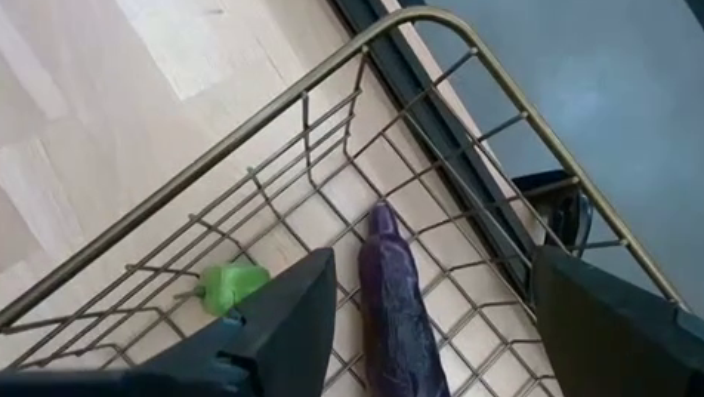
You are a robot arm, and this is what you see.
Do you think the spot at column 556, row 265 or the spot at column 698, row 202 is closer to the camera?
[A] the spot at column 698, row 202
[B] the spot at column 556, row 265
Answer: B
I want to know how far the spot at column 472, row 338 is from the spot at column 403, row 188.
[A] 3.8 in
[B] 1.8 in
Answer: A
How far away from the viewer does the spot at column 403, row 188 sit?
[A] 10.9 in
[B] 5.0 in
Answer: A
